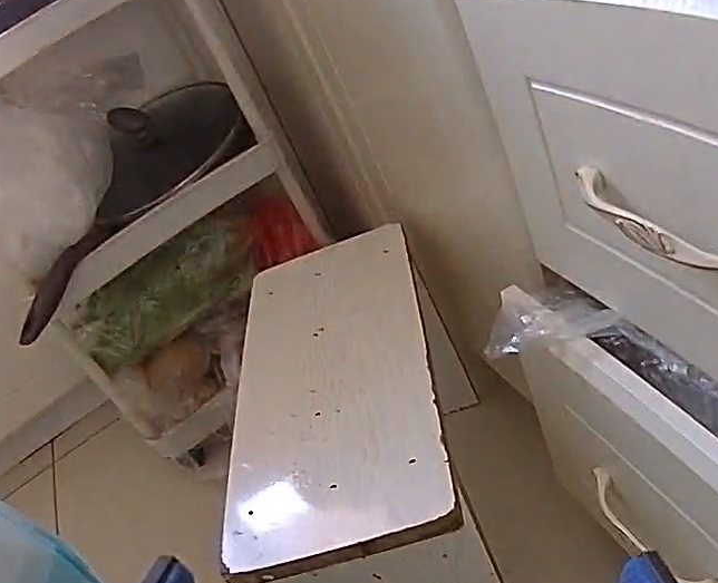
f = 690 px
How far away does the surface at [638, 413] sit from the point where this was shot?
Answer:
Approximately 0.36 meters.
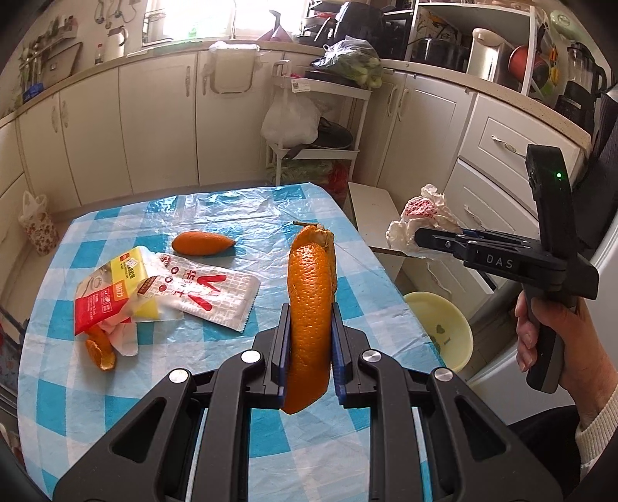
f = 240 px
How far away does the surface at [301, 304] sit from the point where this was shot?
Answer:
Approximately 0.11 meters.
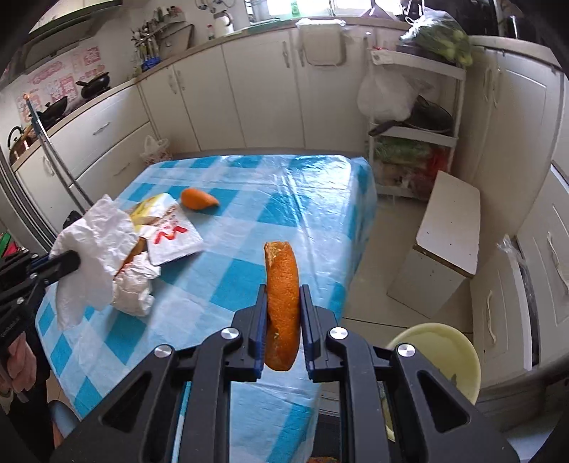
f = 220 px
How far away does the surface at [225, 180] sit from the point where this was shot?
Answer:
Approximately 0.35 meters.
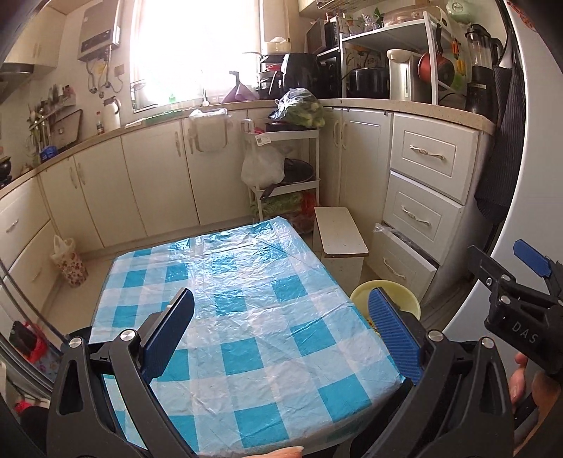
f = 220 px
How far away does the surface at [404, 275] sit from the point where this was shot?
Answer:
Approximately 0.70 meters.
